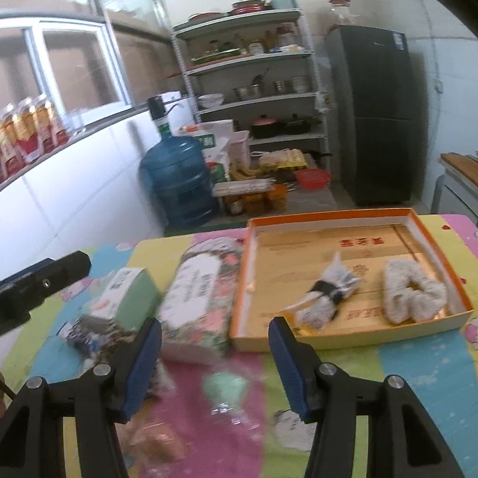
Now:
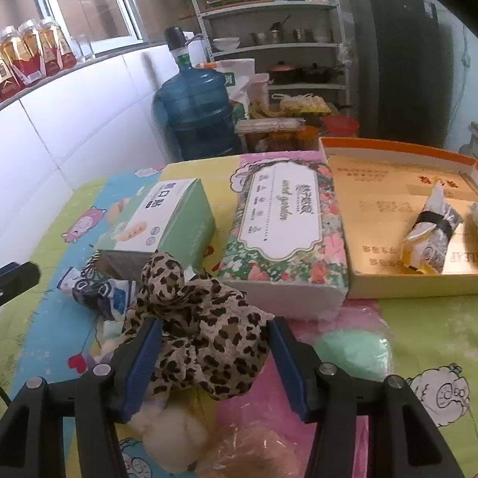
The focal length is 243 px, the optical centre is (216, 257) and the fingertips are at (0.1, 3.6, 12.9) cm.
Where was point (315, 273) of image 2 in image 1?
[194, 337]
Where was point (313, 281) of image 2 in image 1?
[192, 341]
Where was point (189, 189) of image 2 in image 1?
[136, 277]
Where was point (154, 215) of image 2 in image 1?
[114, 295]
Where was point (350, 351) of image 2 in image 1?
[218, 389]
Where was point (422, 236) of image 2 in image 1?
[303, 304]
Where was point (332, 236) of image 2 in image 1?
[214, 312]
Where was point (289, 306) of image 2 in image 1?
[183, 355]
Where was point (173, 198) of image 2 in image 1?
[126, 283]
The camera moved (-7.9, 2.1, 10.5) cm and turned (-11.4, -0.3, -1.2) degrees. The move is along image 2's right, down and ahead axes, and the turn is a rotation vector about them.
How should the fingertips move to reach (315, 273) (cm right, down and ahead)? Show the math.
Match in image 1: (194, 337)
Lens distortion: small
Corrected for the turn = (194, 337) rotated by (11.4, 0.3, 1.2) degrees = (195, 286)
Parallax in x = 195 - 315 = -120 px
Pixels from centre = 195 - 216 = -21 px
Depth = (focal length * move right - pixels from centre * move ahead) / parallax = (243 * (-7.9) - (-21) * 10.5) / (-120) = (-1919.7 - (-220.5)) / (-120) = -1699.2 / (-120) = 14.2 cm
Right of the camera ~ 6.1 cm
Down from the camera ~ 1.0 cm
From the fingertips = (right, down, depth) - fingertips = (6.1, 1.0, 14.2) - (0.1, 3.6, 12.9) = (6.0, -2.6, 1.3) cm
If I closed now, would that point be between the fingertips? no
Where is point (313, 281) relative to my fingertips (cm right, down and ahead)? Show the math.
Match in image 1: (192, 341)
Lens distortion: small
Corrected for the turn = (192, 341) rotated by (11.4, 0.3, 1.2) degrees = (193, 289)
Parallax in x = 193 - 313 = -120 px
Pixels from centre = 193 - 216 = -23 px
Depth = (focal length * move right - pixels from centre * move ahead) / parallax = (243 * (-7.9) - (-23) * 10.5) / (-120) = (-1919.7 - (-241.5)) / (-120) = -1678.2 / (-120) = 14.0 cm
Right of the camera ~ 5.9 cm
Down from the camera ~ 1.5 cm
From the fingertips = (right, down, depth) - fingertips = (5.9, 1.5, 14.0) - (0.1, 3.6, 12.9) = (5.8, -2.1, 1.1) cm
If I closed now, would that point be between the fingertips? no
